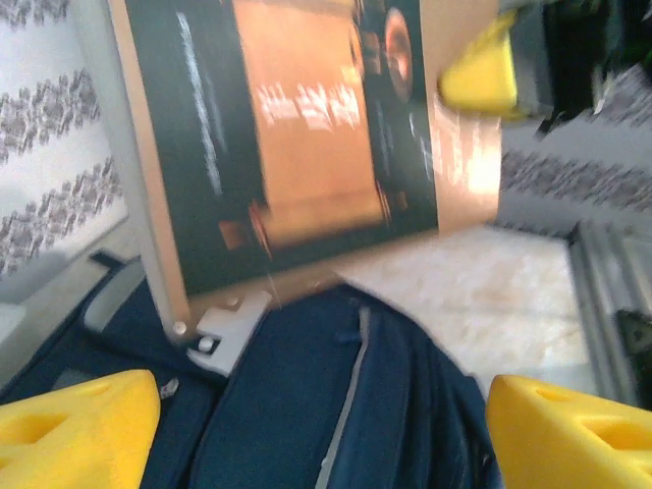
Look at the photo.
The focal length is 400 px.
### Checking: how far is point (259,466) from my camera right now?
31.8 centimetres

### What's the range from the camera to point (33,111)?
51.1 centimetres

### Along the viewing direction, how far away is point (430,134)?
20.8 centimetres

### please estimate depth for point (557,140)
61.8 centimetres

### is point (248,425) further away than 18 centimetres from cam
yes

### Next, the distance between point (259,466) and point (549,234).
63.5 centimetres

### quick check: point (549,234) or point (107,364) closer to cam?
point (107,364)

